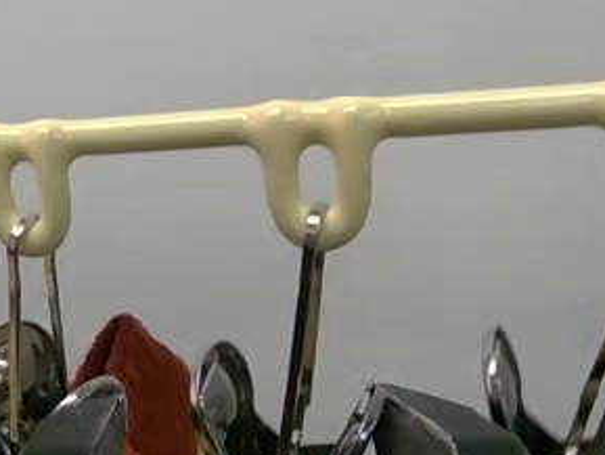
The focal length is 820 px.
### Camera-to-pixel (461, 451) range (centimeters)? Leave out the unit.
8.0

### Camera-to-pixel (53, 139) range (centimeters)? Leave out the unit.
14.7

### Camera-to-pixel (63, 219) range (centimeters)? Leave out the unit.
15.9

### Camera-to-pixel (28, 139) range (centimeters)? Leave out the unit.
14.8

